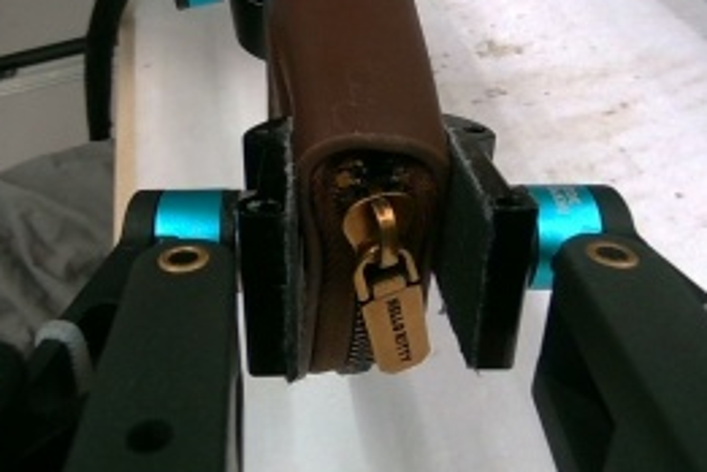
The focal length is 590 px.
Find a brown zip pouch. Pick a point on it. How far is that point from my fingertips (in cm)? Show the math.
Where the fingertips would meet: at (362, 242), depth ≈ 11.2 cm
Brown zip pouch: at (350, 71), depth ≈ 10.4 cm
Forward = object depth - fingertip depth = 10.4 - 11.2 = -0.8 cm
Right of the fingertips ≈ -0.3 cm
Down from the fingertips ≈ -3.1 cm
Total distance = sqrt(forward^2 + right^2 + down^2) = sqrt((-0.8)^2 + (-0.3)^2 + (-3.1)^2) = 3.2 cm
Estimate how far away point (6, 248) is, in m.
0.349
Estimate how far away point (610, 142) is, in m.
0.227
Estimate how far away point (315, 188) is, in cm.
9.8
